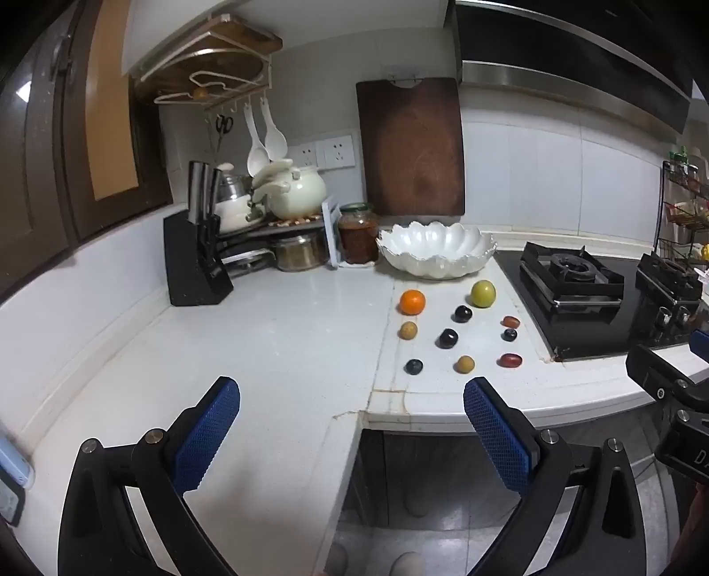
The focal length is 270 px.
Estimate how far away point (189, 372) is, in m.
0.381
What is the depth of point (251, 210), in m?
0.648
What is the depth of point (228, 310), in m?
0.556
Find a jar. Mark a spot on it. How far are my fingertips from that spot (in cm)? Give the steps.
Where the fingertips would meet: pixel (351, 372), depth: about 13.1 cm
Jar: pixel (358, 224), depth: about 62.1 cm
Forward = object depth - fingertip depth = 62.1 - 13.1 = 49.0 cm
Right of the fingertips: about 1.6 cm
Down from the fingertips: about -21.3 cm
Distance = sqrt(forward^2 + right^2 + down^2) = sqrt(49.0^2 + 1.6^2 + (-21.3)^2) = 53.5 cm
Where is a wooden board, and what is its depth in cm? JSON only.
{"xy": [412, 130], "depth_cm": 58.7}
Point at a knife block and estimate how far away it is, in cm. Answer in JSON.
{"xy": [198, 278], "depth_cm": 55.0}
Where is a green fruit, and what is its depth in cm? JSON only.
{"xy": [483, 294], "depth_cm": 43.0}
